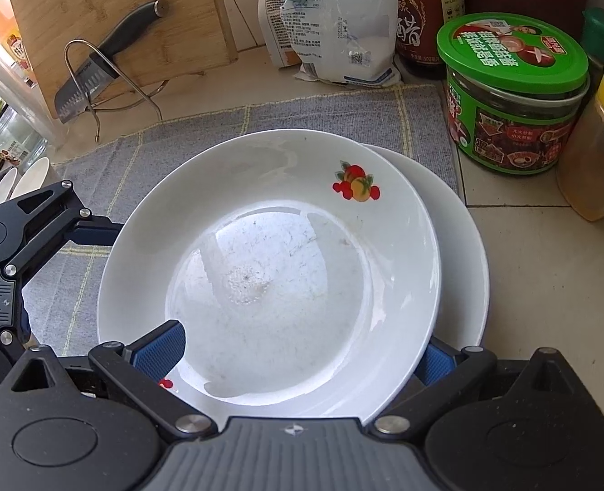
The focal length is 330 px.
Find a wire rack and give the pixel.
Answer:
(107, 65)

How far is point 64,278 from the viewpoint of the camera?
0.299 metres

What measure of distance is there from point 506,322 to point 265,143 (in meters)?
0.170

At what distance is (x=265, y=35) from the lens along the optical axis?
29.7 centimetres

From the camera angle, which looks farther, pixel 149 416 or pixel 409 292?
pixel 409 292

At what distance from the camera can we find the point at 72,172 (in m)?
0.385

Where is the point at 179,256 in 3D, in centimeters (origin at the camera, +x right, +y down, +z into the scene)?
(-7.2, 0.6, 19.0)

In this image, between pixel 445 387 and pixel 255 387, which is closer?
pixel 445 387

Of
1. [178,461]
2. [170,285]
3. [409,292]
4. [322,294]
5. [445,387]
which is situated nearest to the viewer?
[178,461]

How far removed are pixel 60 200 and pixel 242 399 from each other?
0.165m

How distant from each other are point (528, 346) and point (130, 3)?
43.9 cm

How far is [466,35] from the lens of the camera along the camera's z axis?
0.554 feet

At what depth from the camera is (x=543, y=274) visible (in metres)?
0.166

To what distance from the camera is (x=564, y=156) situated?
171mm

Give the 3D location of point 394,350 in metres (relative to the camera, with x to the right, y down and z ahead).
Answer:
(0.035, 0.040, 0.122)

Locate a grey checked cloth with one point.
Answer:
(305, 117)

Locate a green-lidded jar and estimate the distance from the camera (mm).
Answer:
(514, 90), 139 mm

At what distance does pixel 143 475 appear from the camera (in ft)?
0.130

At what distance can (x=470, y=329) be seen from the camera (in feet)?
0.406

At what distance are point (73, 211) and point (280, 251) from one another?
13.2 cm

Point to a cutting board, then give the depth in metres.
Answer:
[115, 4], 0.249 metres
